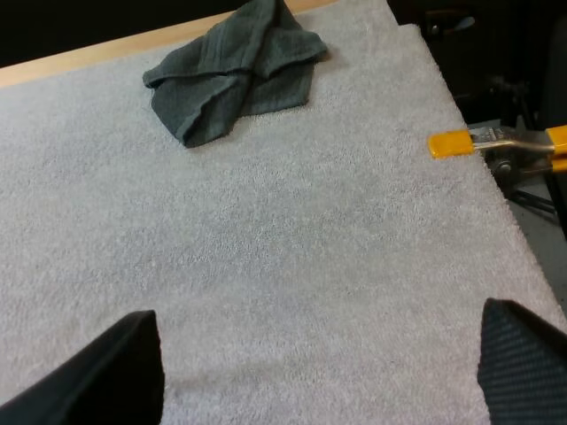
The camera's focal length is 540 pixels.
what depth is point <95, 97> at Depth: 62.9 centimetres.
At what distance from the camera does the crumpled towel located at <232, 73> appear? 56.8 centimetres or so.
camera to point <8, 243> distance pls Somewhere near 49.5 centimetres.
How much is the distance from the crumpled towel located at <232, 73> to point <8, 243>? It comes to 27.4 centimetres.
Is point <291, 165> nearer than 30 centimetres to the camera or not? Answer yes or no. no
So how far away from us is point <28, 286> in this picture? Depth: 45.5 centimetres.
